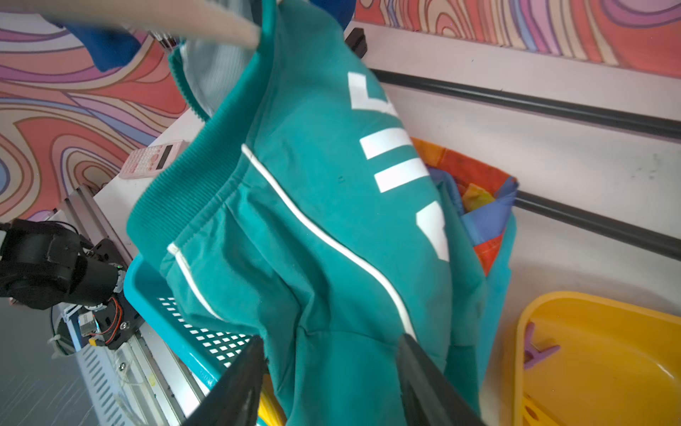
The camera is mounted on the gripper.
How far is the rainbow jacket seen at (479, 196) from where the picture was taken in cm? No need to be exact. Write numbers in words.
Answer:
Twenty-two centimetres.
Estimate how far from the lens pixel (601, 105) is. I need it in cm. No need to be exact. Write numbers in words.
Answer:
Thirty-six centimetres.
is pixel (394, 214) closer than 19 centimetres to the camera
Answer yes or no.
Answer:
Yes.
